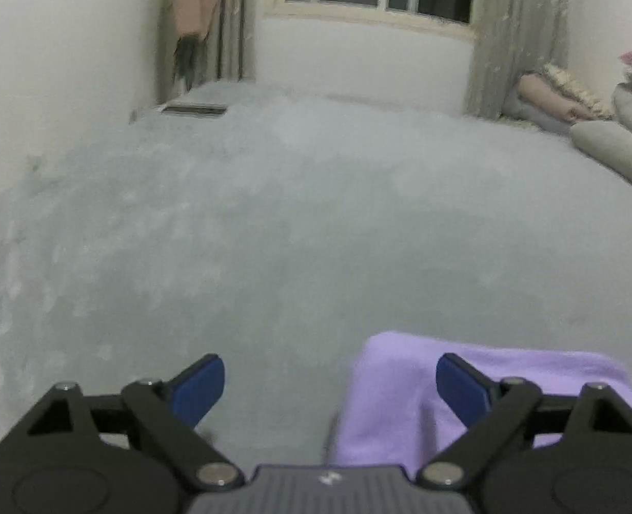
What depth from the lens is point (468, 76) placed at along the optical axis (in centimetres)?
226.5

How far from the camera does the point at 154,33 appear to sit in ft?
6.159

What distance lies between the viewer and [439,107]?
2385 millimetres

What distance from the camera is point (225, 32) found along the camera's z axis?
1995mm

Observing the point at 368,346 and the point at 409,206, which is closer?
the point at 368,346

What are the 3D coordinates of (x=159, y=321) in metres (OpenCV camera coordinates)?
(-0.102, 0.041, 0.232)

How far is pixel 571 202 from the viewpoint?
550mm

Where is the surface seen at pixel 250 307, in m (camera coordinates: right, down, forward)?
(-0.045, 0.034, 0.255)

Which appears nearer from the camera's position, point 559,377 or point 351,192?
point 559,377

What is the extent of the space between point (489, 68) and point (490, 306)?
242.6 cm

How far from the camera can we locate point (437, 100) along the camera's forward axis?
2.363 meters

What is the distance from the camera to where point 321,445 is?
168mm

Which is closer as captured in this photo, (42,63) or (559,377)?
(559,377)

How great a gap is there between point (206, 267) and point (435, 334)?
17.8cm

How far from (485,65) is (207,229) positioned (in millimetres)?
2454

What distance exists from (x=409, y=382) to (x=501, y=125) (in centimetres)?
139.0

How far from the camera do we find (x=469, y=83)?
7.395ft

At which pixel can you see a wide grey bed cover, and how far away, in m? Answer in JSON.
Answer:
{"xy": [321, 224], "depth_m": 0.373}
